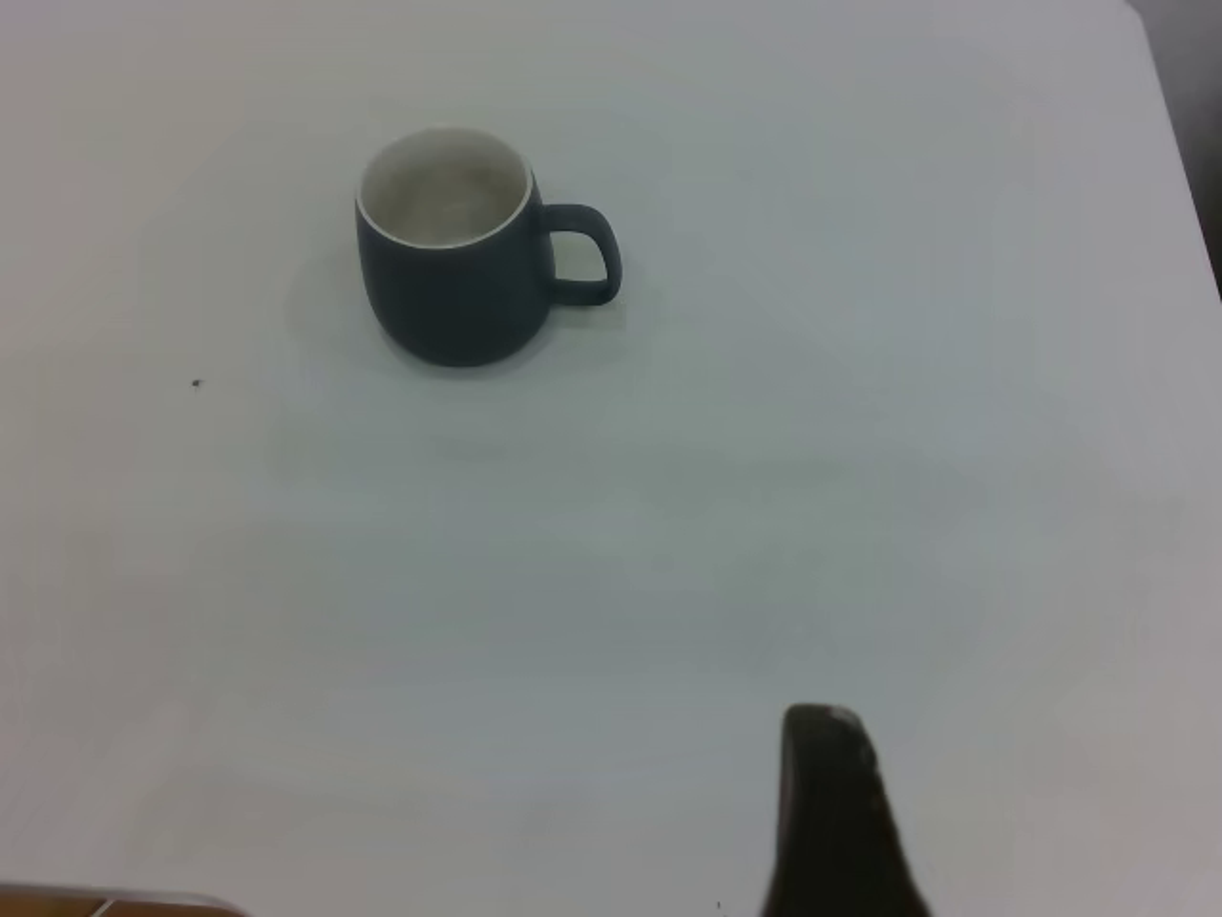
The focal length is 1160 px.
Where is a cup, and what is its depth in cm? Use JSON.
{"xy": [455, 224], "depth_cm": 56.9}
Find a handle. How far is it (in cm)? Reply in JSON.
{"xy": [562, 218], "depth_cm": 55.1}
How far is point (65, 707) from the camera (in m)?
0.486
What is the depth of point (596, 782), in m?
0.460
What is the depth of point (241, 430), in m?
0.554
